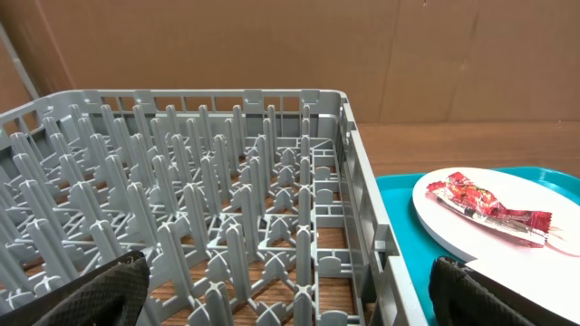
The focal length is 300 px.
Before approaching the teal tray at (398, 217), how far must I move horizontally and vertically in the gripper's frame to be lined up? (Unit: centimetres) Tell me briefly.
You'd move 13.1cm right and 14.4cm down.

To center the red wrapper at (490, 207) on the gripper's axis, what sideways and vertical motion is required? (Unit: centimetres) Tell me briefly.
The gripper should go 23.1cm right and 12.2cm down.

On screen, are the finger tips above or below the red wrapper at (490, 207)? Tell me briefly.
The finger tips appear below the red wrapper at (490, 207) in the photo.

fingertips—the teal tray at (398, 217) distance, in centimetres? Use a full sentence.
The gap from the gripper tips to the teal tray at (398, 217) is around 29.5cm.

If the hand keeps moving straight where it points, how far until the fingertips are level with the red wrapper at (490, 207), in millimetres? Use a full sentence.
The gripper's remaining advance to be level with the red wrapper at (490, 207) is 210mm.

